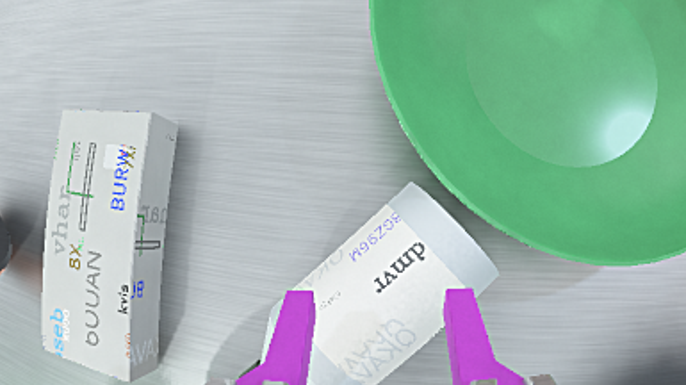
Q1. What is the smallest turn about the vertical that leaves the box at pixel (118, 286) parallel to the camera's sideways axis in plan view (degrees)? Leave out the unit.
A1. 85

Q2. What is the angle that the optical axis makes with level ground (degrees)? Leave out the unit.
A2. 81

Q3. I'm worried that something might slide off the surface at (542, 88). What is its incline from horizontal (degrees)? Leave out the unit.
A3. 0

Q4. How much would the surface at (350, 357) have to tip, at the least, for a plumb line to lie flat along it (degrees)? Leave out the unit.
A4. 74

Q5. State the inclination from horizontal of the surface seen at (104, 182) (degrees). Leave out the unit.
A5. 0

